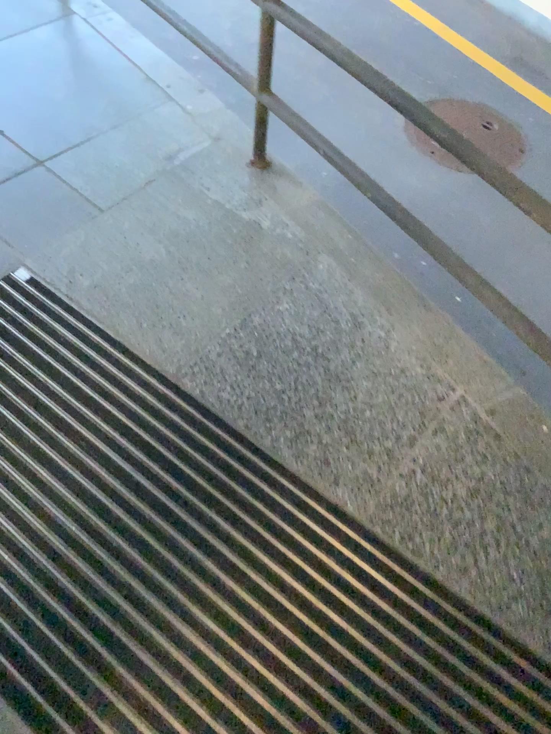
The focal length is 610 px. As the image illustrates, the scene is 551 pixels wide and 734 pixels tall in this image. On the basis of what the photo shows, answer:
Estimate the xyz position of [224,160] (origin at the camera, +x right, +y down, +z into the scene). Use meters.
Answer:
(-0.16, -0.63, 1.94)

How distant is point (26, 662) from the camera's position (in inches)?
41.4

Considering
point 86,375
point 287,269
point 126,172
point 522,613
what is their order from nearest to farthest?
point 522,613 → point 86,375 → point 287,269 → point 126,172

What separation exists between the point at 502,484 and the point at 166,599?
2.43 feet

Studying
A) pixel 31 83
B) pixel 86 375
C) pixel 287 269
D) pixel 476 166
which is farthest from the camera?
pixel 31 83

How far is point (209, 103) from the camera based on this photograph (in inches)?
83.9

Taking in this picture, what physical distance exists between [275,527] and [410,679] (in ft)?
1.19

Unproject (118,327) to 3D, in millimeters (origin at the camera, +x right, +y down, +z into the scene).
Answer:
(-383, -80, 1497)

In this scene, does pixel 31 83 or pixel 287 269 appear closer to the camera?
pixel 287 269

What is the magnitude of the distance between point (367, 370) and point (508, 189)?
53 centimetres

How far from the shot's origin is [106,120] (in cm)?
201

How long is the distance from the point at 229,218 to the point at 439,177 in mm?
2164

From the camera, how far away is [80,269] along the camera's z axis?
1.60m

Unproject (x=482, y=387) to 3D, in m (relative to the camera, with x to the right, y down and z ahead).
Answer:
(0.51, 0.07, 1.49)

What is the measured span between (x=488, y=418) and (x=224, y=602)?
2.40 ft

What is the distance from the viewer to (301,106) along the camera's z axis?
3.85 m

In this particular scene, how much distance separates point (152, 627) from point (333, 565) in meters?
0.36

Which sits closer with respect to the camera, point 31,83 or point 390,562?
point 390,562

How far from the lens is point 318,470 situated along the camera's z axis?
1.32m

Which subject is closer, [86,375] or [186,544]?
[186,544]

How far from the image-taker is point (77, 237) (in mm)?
1674

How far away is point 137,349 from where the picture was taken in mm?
1460

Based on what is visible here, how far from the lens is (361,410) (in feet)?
4.64
